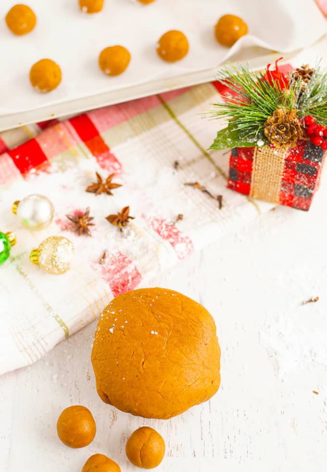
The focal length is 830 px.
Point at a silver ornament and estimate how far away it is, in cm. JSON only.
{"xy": [34, 212], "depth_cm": 69.3}
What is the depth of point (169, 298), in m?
0.647
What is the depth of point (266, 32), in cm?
80.7
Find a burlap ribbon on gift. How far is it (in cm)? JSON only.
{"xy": [267, 173], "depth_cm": 71.7}
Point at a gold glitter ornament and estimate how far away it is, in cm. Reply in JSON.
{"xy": [54, 255], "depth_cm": 67.3}
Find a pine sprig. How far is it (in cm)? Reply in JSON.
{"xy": [249, 99], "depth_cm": 69.9}
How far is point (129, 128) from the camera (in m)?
0.790
